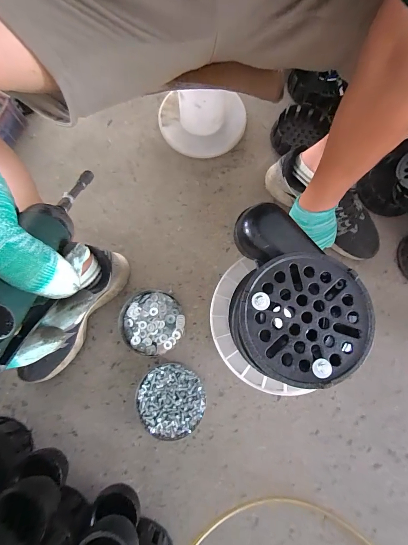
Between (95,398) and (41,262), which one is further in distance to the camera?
(95,398)

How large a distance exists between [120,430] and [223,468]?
212mm

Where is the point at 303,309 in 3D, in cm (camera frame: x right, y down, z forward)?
(10.2, 3.8, 28.5)

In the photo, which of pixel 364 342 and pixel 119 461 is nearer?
pixel 364 342

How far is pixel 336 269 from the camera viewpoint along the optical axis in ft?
0.955

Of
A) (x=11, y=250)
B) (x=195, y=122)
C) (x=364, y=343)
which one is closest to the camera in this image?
(x=11, y=250)

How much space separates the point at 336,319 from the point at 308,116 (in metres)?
0.597

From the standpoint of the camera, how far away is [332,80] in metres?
0.639

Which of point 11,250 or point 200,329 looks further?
point 200,329

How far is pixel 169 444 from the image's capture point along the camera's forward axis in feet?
1.752

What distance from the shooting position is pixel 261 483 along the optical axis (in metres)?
0.523

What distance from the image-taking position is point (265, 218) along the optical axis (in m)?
0.350

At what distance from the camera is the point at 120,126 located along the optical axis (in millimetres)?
691

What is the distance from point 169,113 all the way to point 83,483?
821 mm

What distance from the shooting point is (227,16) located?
1.062 ft

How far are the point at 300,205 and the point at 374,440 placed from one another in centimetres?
47.3

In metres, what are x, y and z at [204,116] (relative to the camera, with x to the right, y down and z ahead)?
(0.002, -0.348, 0.621)

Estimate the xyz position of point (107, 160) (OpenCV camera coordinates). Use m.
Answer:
(-0.232, -0.268, 0.666)

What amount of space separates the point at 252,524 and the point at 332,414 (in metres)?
0.246

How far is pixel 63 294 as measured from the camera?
0.171m

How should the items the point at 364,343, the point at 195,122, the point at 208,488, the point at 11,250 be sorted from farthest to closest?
1. the point at 195,122
2. the point at 208,488
3. the point at 364,343
4. the point at 11,250

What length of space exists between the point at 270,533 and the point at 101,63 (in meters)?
0.783

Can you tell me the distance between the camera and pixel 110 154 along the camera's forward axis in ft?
2.196
